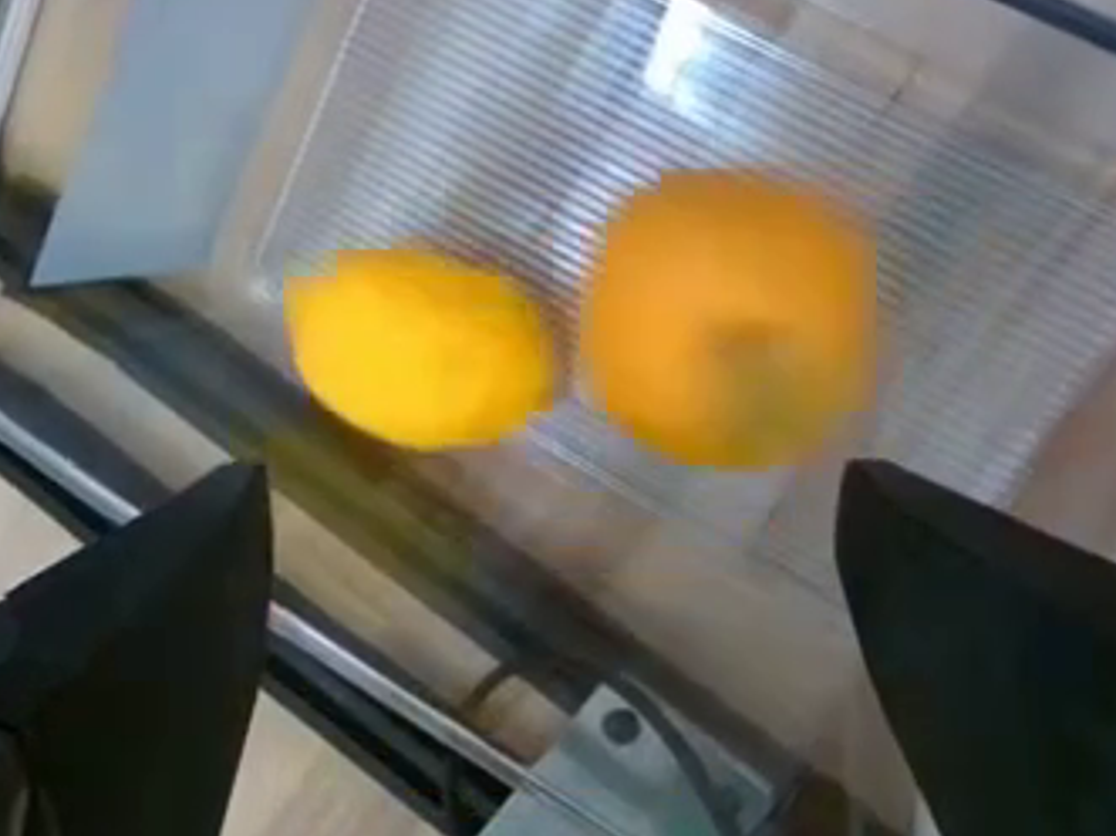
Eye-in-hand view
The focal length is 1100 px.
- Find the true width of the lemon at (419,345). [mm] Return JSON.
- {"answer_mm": 63}
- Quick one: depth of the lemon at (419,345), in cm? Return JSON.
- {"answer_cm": 25.4}
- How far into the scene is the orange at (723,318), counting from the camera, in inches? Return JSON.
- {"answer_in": 8.4}
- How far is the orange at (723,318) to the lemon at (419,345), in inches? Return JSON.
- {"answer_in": 2.9}
